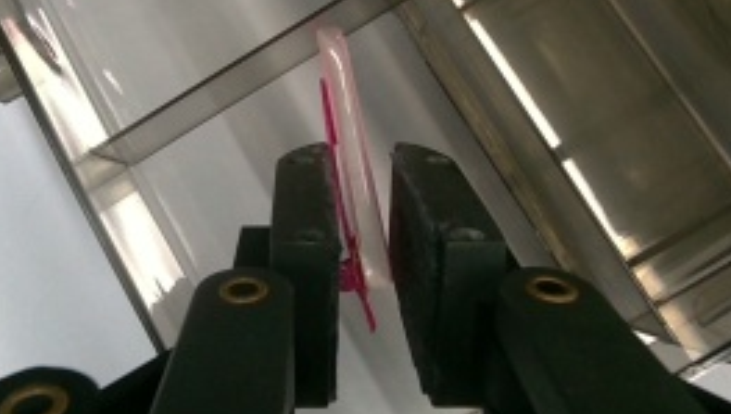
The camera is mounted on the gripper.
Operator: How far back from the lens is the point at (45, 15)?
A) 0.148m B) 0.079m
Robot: A
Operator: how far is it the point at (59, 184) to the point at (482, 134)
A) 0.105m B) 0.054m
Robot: A
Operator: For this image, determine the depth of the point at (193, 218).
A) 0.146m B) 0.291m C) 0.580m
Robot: A
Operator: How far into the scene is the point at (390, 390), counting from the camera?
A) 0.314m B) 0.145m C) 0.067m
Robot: B
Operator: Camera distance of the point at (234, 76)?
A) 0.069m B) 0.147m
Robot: B
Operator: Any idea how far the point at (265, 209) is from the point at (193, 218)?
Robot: 0.018m
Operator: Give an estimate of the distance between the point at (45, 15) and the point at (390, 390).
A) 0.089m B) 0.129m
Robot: B
